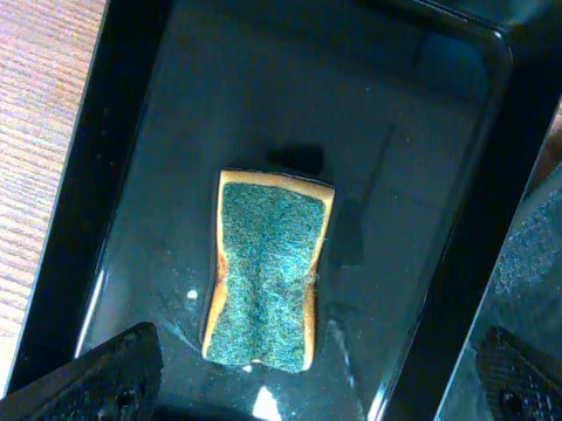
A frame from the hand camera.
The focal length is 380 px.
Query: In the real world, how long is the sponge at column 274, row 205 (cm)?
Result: It's about 9.2 cm long.
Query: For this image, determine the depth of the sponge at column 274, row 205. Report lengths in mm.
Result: Approximately 171 mm.
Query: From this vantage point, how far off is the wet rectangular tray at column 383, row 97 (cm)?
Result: The wet rectangular tray at column 383, row 97 sits about 19.6 cm away.
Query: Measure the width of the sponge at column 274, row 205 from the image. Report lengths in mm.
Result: It's about 46 mm across.
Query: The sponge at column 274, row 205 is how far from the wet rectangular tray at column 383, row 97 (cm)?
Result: Just about 8.1 cm.
